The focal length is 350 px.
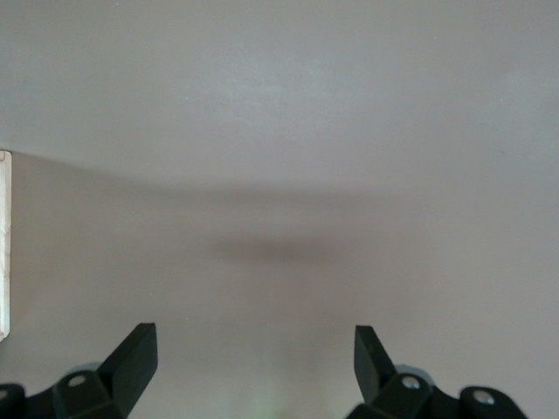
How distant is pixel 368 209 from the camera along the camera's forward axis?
568 millimetres

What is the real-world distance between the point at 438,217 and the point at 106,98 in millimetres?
551

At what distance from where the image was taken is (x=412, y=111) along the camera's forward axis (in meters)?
0.532

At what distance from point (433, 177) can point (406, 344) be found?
30.4cm

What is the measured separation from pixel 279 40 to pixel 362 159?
8.48 inches

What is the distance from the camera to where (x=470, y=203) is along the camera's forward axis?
0.567 meters

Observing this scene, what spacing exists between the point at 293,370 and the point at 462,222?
15.89 inches

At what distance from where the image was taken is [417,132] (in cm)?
53.9

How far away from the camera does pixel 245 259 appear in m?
0.586

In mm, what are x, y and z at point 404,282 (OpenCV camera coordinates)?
(207, 130, 599)

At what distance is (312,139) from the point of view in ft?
1.770

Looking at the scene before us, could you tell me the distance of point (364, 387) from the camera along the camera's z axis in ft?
0.426

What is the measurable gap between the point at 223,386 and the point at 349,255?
39.5 centimetres

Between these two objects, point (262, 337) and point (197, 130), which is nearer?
point (197, 130)

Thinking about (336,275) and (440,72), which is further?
(336,275)

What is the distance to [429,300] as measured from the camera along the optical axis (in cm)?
60.8

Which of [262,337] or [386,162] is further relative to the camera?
[262,337]

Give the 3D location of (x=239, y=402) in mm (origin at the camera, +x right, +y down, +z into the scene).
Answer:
(-93, 407, 723)

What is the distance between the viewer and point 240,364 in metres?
0.667

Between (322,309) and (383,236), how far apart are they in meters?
0.167

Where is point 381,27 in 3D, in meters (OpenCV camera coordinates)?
(0.140, -0.262, 0.507)
